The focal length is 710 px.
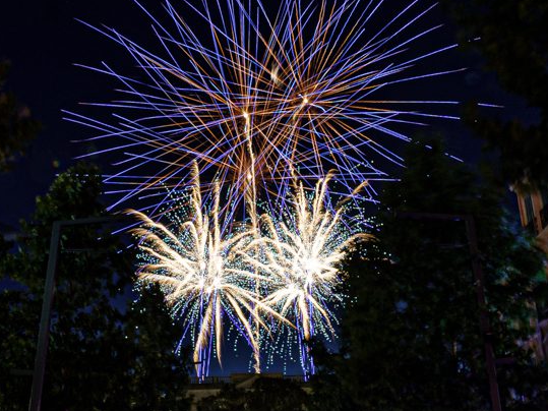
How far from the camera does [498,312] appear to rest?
22649 millimetres

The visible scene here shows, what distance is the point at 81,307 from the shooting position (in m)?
22.5

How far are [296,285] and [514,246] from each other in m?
11.1

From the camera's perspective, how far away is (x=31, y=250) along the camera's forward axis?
73.7 feet

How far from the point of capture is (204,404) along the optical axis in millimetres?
73380

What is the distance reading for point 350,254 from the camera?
25038mm

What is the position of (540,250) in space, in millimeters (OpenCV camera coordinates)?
(8601, 1453, 23225)

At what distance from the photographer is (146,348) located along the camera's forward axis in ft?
110

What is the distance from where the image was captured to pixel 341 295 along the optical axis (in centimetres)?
2753

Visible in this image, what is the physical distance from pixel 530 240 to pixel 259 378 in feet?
185

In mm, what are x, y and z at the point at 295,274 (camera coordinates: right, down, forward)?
(914, 2945, 30801)

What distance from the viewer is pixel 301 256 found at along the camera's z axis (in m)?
30.4

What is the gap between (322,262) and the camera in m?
30.0

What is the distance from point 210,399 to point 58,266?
54567 millimetres

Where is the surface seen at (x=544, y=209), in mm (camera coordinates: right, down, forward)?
(12450, 152, 33054)
